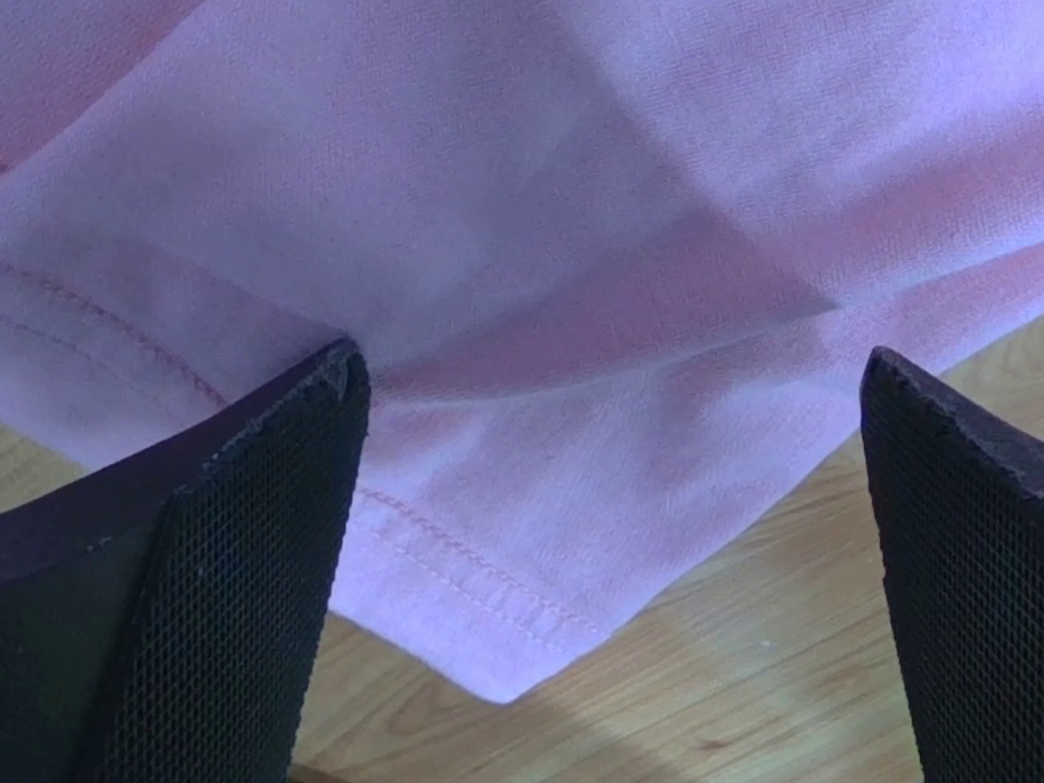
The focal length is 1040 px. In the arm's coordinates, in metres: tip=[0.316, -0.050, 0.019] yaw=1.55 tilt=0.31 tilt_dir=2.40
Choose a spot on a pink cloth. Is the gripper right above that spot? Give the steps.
Pink cloth: pixel (611, 27)
Where the gripper would land: (608, 369)
Error right in the picture: about 0.001 m
Error up in the picture: about 0.052 m
Picture right, in the arm's axes = (cos(yaw), sin(yaw)) = (cos(1.55), sin(1.55)) = (0.021, 1.000)
Picture up, in the arm's axes = (-sin(yaw), cos(yaw)) = (-1.000, 0.021)
Move = error right * picture right + error up * picture up = 0.001 * (0.021, 1.000) + 0.052 * (-1.000, 0.021) = (-0.052, 0.002) m
New position = tip + move = (0.316, -0.050) + (-0.052, 0.002) = (0.264, -0.048) m
Length of the move = sqrt((-0.052)^2 + 0.002^2) = 0.052 m
Lined up (within 0.02 m)? 0.052 >= 0.02, so no
